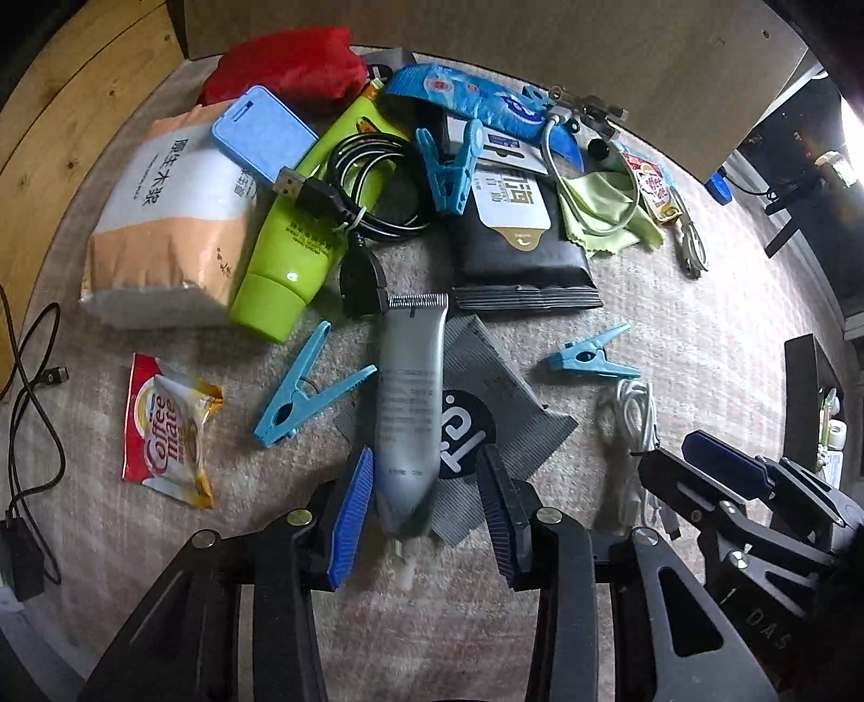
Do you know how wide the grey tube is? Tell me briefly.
About 2.5 centimeters, judging by the image.

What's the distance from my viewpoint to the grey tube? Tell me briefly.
13.2 centimeters.

